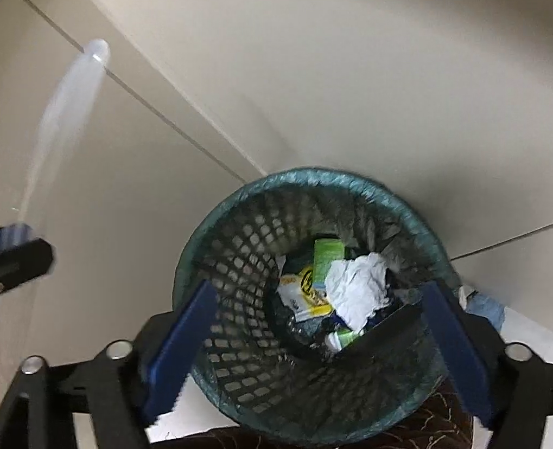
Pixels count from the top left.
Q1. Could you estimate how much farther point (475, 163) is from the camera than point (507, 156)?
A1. 0.029 m

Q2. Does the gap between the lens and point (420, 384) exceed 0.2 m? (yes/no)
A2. Yes

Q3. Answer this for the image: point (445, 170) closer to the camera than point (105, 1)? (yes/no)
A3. Yes

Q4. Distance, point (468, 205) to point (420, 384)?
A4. 0.165 m

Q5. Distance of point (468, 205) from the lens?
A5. 0.225 m

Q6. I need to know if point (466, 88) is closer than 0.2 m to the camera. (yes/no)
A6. Yes

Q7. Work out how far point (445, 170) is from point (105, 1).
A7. 0.327 m

